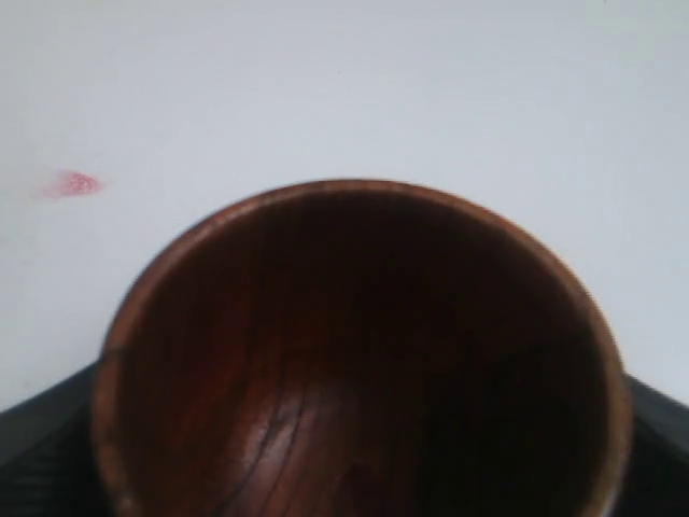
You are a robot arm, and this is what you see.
How far from the camera would you say the spot at pixel 435,127 is? Answer in a sentence.
The range from the camera to the spot at pixel 435,127 is 21.2 centimetres.

Find which of the spot at pixel 61,354 and the spot at pixel 76,164 lies farther from the camera. Answer in a sentence.
Between the spot at pixel 61,354 and the spot at pixel 76,164, the more distant from the lens is the spot at pixel 76,164.

What distance is the spot at pixel 92,85 from the camera at? Answer in a sentence.
The distance from the camera to the spot at pixel 92,85 is 23.3 centimetres.

How far is the spot at pixel 32,72 from me, looking through this camera? Answer in a sentence.
From the viewpoint of this photo, the spot at pixel 32,72 is 24.1 centimetres away.

Verify: the spot at pixel 334,57 has smaller depth from the camera than the spot at pixel 508,136.
No

